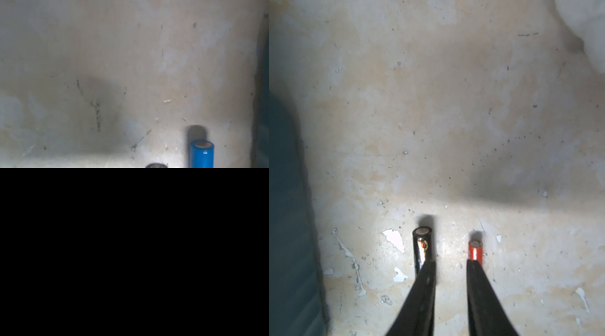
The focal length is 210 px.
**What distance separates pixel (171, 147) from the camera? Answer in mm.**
I'd say 124 mm.

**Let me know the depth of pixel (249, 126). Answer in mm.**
It's roughly 125 mm from the lens.

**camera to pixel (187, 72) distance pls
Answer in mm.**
It's roughly 119 mm from the lens.

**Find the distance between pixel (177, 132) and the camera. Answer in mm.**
Somewhere near 123 mm.

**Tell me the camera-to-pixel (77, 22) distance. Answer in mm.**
114 mm or so.

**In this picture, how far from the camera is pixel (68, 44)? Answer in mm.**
The depth is 115 mm.

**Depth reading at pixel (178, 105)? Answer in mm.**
About 121 mm.

